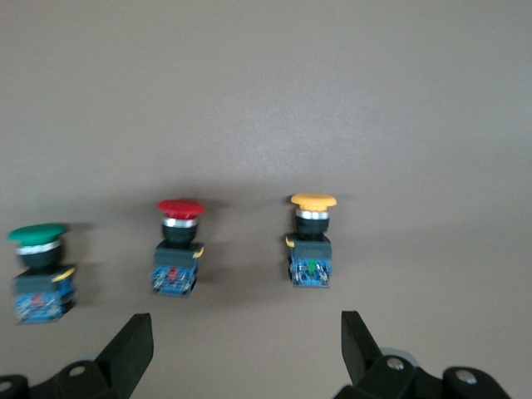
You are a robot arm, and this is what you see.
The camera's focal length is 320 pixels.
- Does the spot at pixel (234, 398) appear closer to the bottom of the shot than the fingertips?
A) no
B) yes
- B) yes
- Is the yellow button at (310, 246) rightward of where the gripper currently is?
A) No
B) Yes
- B) Yes
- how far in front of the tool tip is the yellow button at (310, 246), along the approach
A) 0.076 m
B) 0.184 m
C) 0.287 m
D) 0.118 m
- D) 0.118 m
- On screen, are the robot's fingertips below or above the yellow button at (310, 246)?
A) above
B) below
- B) below
